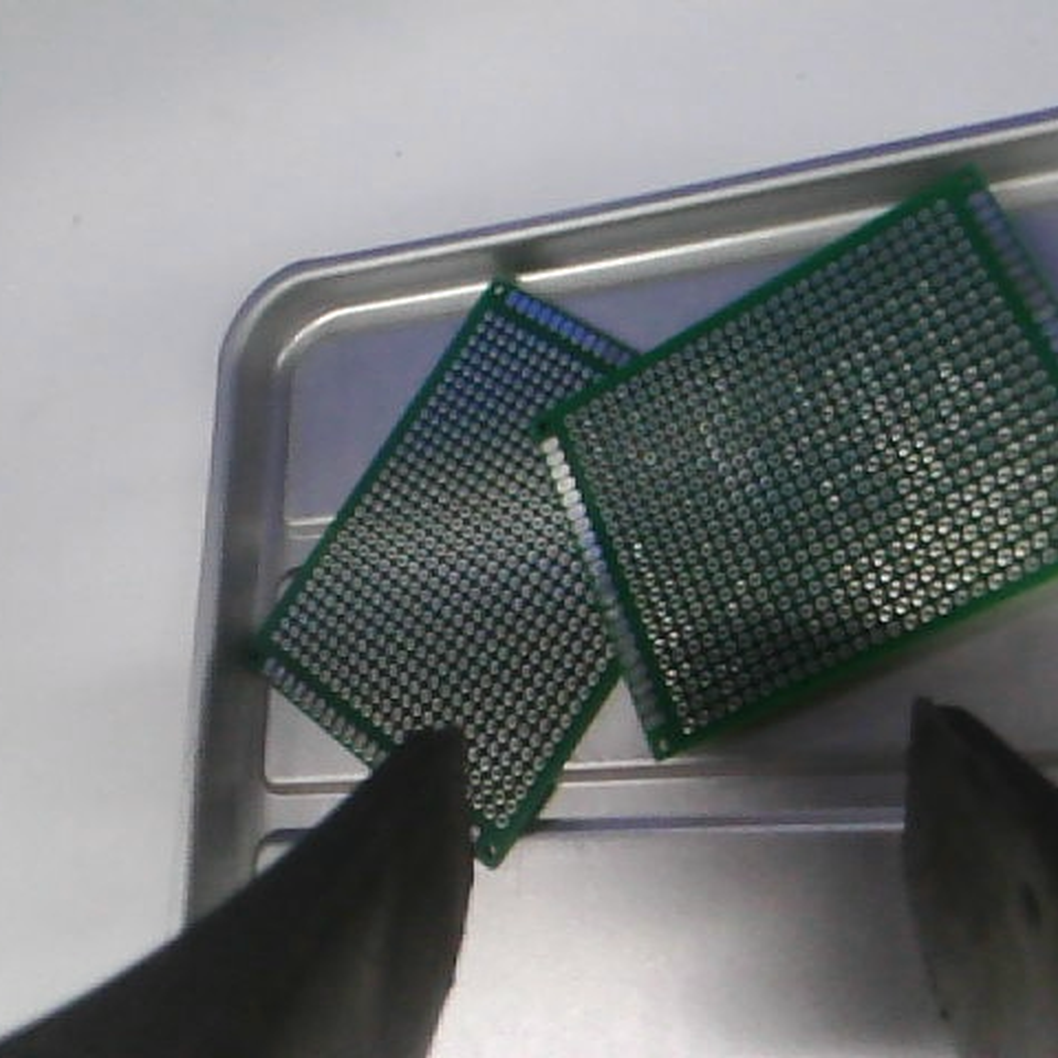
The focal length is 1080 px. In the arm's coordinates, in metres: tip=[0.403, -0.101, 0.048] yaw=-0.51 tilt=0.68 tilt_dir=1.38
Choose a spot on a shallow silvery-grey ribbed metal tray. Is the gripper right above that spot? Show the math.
Shallow silvery-grey ribbed metal tray: at (704, 902)
Where the gripper would land: (767, 805)
Gap right in the image ≈ -0.010 m
Gap up in the image ≈ -0.013 m
Image right, in the arm's axes = (cos(yaw), sin(yaw)) = (cos(-0.51), sin(-0.51)) = (0.873, -0.488)
Image up, in the arm's axes = (-sin(yaw), cos(yaw)) = (0.488, 0.873)
Move = gap right * image right + gap up * image up = -0.010 * (0.873, -0.488) + (-0.013) * (0.488, 0.873) = (-0.015, -0.006) m
Goal = tip + move = (0.403, -0.101) + (-0.015, -0.006) = (0.388, -0.107) m
Distance to move = sqrt((-0.015)^2 + (-0.006)^2) = 0.016 m
Lined up (within 0.02 m)? 0.016 < 0.02, so yes
